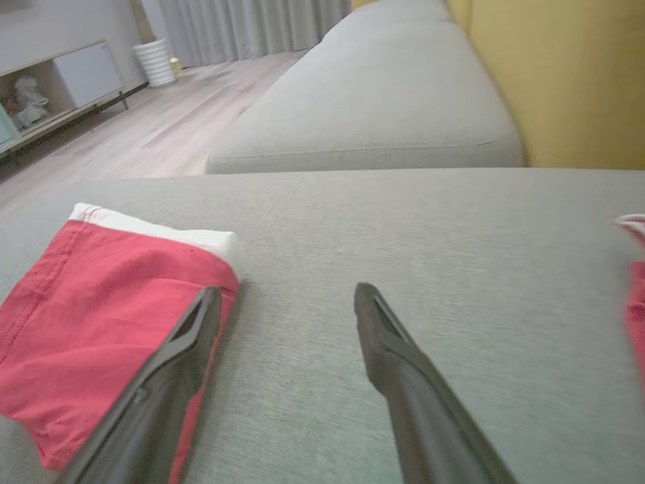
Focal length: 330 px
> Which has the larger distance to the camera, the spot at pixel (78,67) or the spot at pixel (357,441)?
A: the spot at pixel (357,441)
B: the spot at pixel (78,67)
B
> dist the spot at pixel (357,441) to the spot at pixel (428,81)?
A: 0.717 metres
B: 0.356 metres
A
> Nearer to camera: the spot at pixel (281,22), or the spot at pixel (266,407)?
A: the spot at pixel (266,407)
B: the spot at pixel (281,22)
A
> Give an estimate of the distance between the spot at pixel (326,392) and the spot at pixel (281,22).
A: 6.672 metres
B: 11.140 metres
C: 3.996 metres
C
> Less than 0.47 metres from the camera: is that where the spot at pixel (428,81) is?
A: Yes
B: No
B
